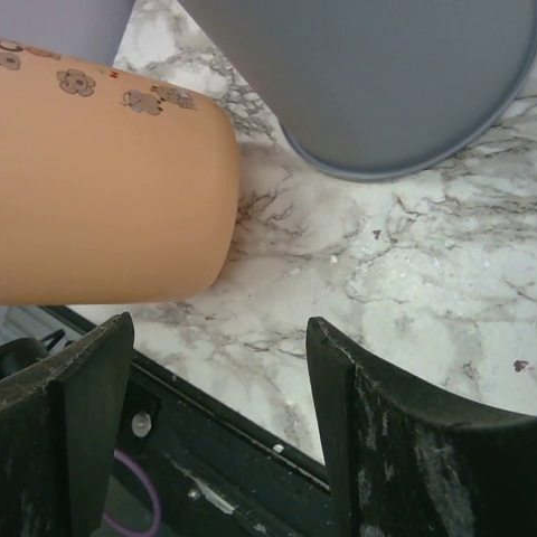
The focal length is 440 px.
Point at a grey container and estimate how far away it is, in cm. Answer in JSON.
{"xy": [378, 88], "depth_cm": 30.4}
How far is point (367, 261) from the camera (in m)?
0.398
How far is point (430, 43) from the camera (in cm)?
27.6
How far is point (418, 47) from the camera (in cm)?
27.6
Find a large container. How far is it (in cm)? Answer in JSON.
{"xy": [100, 170], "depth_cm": 31.7}
